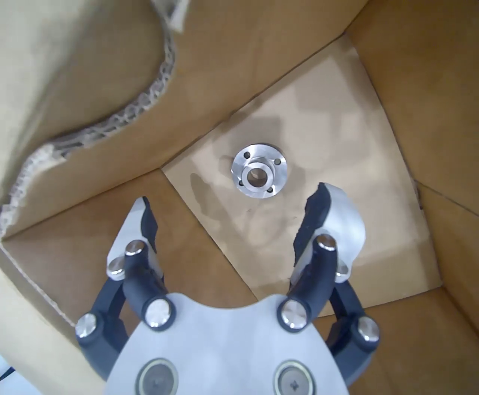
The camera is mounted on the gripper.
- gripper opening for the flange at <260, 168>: 5.5 cm
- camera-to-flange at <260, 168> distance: 16.8 cm
